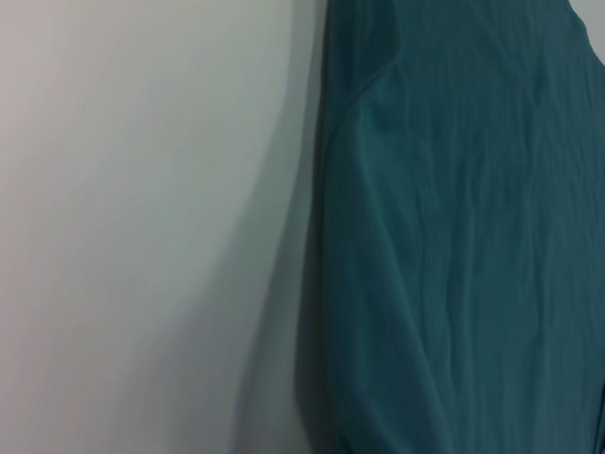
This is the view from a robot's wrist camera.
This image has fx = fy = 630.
distance from camera to the surface at <352, 326>?
[A] 0.249 meters [B] 0.917 meters [C] 0.478 meters [D] 1.759 meters
=> [A]
How far does the surface at <479, 229> lie from the point of view of this shot?
[A] 0.373 meters [B] 1.237 meters [C] 0.830 meters [D] 0.556 meters
=> [A]
Depth-wise, which is further back, the surface at <497, 299> or the surface at <29, 41>?
[A] the surface at <497, 299> [B] the surface at <29, 41>
=> [A]
Would you say the surface at <175, 24> is behind the surface at <0, 202>, depth-wise, from the camera's view?
[A] No [B] Yes
=> [B]
Distance of the surface at <479, 229> relative to the surface at <497, 299>?
[A] 0.042 meters [B] 0.020 meters [C] 0.009 meters [D] 0.004 meters
=> [A]
Find the depth of the surface at <213, 308>.
[A] 0.605 meters [B] 0.199 meters [C] 0.347 meters
=> [B]
